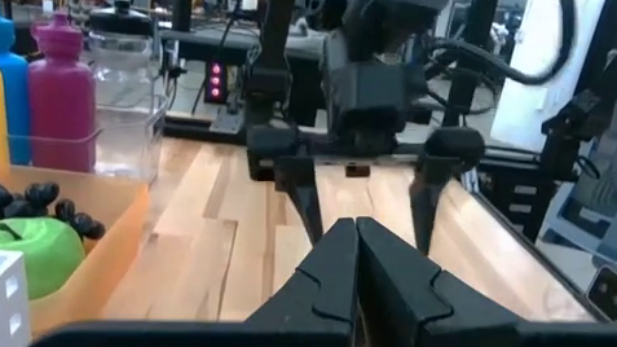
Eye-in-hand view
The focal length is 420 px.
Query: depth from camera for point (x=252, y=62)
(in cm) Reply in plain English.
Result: The depth is 69.8 cm.
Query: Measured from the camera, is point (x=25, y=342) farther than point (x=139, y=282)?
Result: no
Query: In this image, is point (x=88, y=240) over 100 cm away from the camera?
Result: no
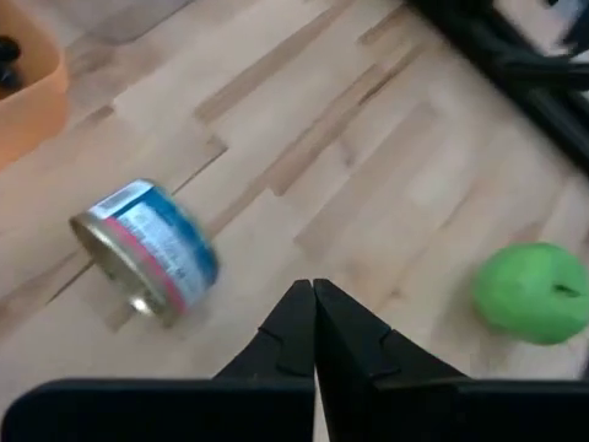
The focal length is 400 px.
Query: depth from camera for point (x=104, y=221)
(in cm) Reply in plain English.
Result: The depth is 19.7 cm.
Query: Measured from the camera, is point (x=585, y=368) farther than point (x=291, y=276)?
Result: yes
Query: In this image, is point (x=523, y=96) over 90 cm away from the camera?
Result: no
